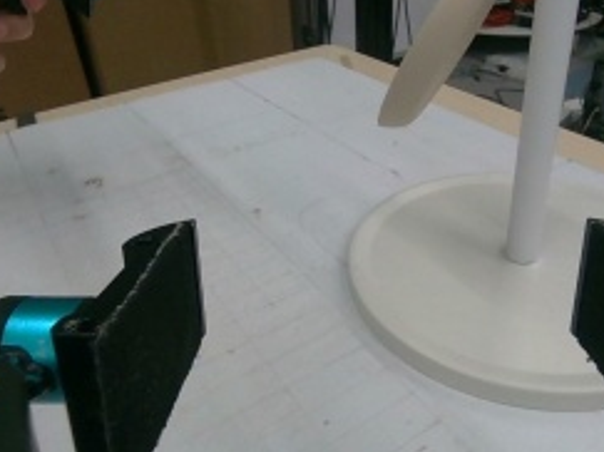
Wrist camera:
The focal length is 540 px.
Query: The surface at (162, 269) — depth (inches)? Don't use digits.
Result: Three inches
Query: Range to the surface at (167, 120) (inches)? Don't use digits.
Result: Twenty-three inches
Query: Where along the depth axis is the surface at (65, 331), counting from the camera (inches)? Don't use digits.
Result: Three inches
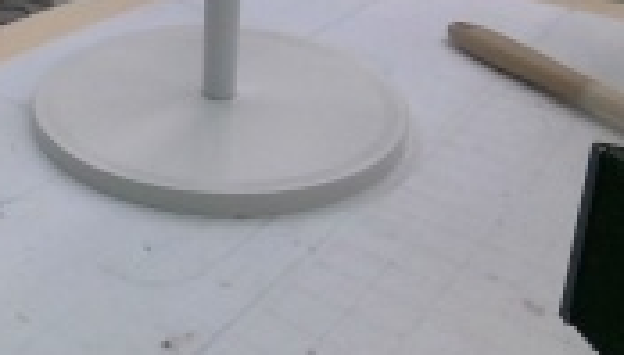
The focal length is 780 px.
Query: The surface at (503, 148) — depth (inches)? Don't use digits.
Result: Eighteen inches
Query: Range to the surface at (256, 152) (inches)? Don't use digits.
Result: Fifteen inches
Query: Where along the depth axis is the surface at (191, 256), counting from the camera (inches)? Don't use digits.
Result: Thirteen inches
